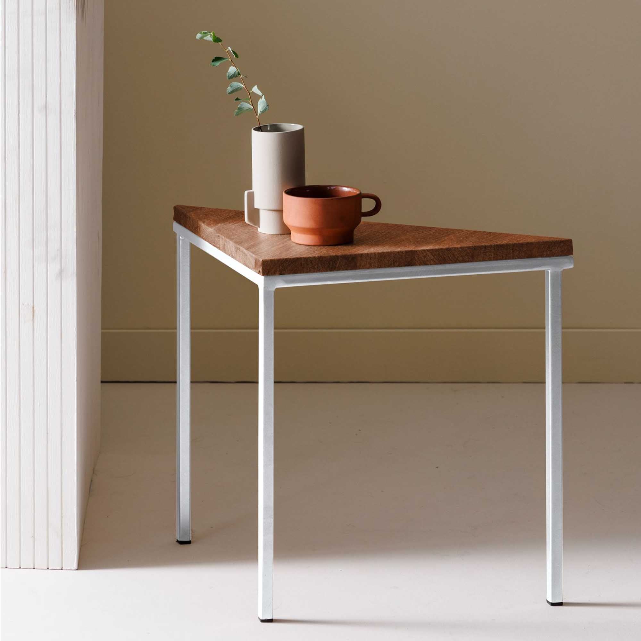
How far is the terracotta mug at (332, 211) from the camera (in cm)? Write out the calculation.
Endpoints: (283, 208), (381, 208)
True size ≈ 11.4 cm
Apparent size = 381 − 283 = 98 px
Focal length ≈ 2510 px
Distance from the camera = focal length × true size / apparent size = 2510 × 11.4 / 98 = 292.0 cm
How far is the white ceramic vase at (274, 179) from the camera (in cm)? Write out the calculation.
Endpoints: (282, 123), (270, 234)
True size ≈ 13.2 cm
Apparent size = √((282 − 270)² + (234 − 123)²) = 112 px
Distance from the camera = focal length × true size / apparent size = 2510 × 13.2 / 112 = 295.8 cm
